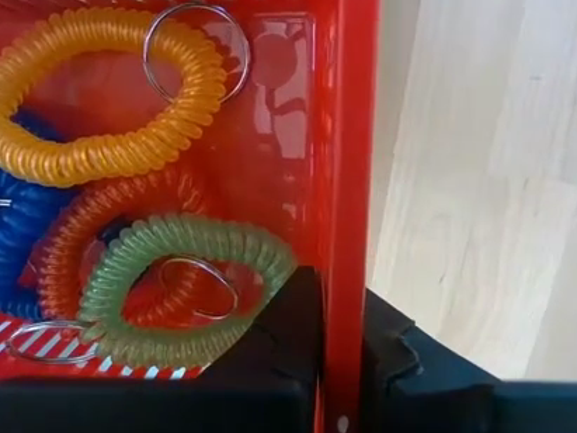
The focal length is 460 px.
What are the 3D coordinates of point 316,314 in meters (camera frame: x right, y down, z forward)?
(0.005, 0.017, 0.080)

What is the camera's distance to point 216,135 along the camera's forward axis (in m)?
0.200

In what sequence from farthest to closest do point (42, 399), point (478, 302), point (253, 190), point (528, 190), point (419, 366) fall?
point (478, 302) > point (528, 190) > point (253, 190) > point (419, 366) > point (42, 399)

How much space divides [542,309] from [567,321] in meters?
0.014

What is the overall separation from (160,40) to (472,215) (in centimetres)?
17.5

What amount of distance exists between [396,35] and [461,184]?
3.25 inches

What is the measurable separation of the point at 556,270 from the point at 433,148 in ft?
0.299

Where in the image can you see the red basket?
(347, 118)

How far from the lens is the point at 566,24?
0.207 m

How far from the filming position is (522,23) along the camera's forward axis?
0.211 m

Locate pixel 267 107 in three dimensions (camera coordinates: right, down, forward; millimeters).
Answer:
(-9, -47, 196)

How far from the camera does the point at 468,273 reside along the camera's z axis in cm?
25.1

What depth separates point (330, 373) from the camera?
0.074 metres

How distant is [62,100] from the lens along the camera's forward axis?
0.198 metres

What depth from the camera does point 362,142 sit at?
6.9 centimetres

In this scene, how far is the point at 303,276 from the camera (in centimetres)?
9.8

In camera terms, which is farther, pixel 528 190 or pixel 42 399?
pixel 528 190

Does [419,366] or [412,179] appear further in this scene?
[412,179]
